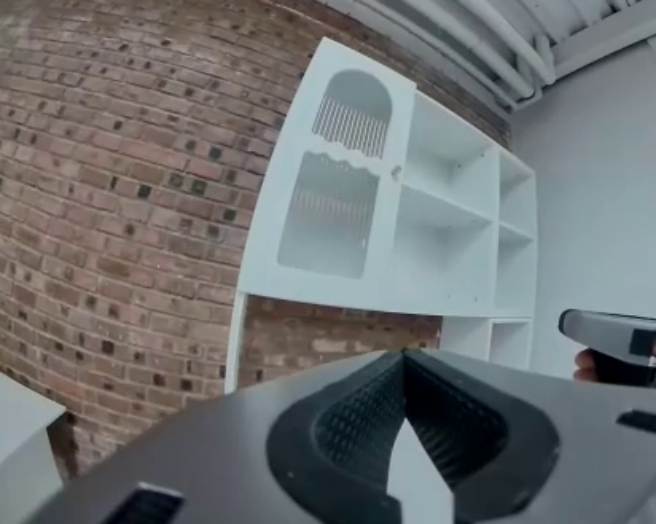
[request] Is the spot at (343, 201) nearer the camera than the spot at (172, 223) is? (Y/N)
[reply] Y
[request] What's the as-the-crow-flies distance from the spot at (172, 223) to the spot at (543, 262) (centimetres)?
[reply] about 155.8 centimetres
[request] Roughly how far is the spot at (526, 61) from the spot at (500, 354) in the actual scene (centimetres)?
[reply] about 141.6 centimetres
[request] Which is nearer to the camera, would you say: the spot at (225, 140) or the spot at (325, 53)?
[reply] the spot at (325, 53)
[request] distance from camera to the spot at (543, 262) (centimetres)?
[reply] about 90.8 centimetres
